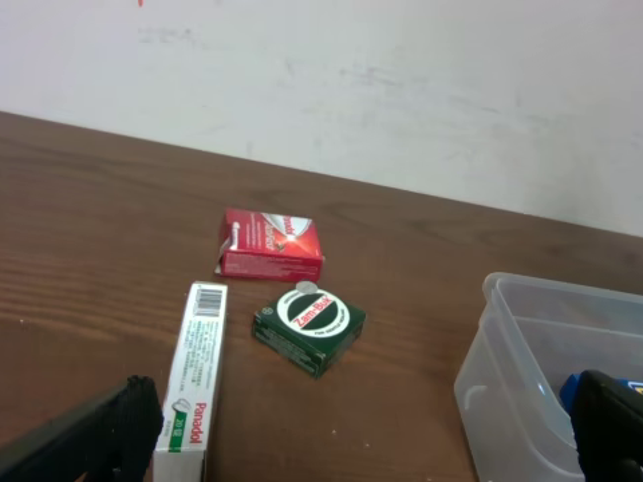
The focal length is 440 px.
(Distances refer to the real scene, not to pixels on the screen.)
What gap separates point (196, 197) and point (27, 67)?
0.900 ft

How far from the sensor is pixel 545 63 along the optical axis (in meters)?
0.53

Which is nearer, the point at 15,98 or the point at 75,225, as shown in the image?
the point at 75,225

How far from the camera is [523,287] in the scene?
0.28 metres

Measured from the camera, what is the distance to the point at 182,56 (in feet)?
1.77

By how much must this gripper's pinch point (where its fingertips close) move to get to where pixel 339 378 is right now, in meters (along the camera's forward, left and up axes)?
(0.223, -0.007, -0.067)

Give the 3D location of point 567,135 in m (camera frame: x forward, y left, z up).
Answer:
(0.578, -0.342, 0.146)

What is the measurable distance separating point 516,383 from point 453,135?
41.9 cm

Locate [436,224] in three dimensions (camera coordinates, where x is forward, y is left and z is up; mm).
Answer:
(557, -149, 22)

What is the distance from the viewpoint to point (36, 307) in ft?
1.06

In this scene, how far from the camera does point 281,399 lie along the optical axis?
29.4 centimetres

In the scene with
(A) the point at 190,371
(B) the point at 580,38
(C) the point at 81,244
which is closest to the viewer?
(A) the point at 190,371

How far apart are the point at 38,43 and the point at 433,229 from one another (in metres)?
0.52

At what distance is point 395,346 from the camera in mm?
358

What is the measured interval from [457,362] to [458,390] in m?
0.04

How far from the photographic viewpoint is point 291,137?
588 millimetres

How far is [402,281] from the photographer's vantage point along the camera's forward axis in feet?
1.43

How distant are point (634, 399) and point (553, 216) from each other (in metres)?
0.65

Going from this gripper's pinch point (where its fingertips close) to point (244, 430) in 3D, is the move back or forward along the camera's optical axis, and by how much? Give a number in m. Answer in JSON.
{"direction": "forward", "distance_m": 0.175}

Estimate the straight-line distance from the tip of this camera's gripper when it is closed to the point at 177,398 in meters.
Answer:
0.16

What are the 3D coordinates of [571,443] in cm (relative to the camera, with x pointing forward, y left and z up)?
(19.2, -11.6, -9.5)

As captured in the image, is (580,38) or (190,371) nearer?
(190,371)

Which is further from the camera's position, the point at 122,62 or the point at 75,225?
the point at 122,62

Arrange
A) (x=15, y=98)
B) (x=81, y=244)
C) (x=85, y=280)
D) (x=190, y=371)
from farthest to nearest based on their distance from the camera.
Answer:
(x=15, y=98) → (x=81, y=244) → (x=85, y=280) → (x=190, y=371)

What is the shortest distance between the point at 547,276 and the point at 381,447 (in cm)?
33.8

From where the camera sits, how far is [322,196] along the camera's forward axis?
1.831ft

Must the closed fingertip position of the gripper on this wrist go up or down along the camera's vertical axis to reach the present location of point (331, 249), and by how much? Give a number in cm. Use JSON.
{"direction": "up", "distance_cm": 2.5}
